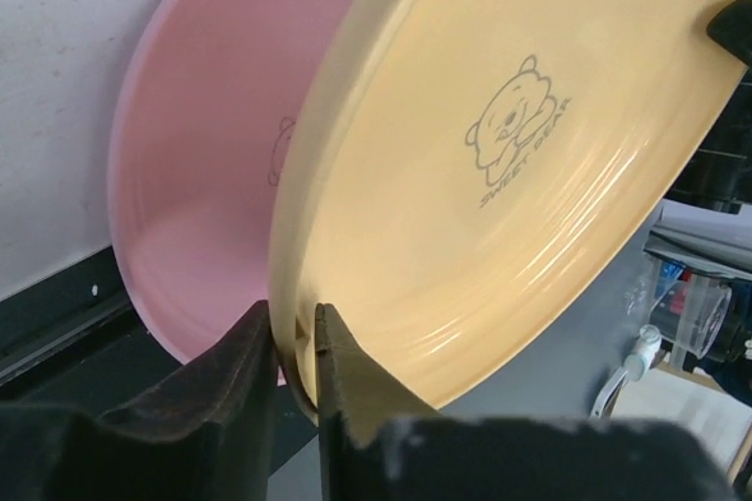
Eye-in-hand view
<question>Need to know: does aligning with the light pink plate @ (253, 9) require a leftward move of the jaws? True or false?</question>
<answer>true</answer>
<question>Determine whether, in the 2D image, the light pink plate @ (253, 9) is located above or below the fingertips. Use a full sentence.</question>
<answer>The light pink plate @ (253, 9) appears above the fingertips in the 2D image.</answer>
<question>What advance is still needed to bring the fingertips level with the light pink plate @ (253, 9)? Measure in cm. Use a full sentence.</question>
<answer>Looking down the gripper's axis, the fingertips are behind the light pink plate @ (253, 9) by 10.9 cm.</answer>
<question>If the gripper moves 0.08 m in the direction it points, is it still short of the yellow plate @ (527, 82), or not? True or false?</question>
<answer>false</answer>
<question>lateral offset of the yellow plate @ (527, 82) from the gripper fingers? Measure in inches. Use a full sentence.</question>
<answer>The lateral move that lines the hand up with the yellow plate @ (527, 82) is 2.6 in right.</answer>
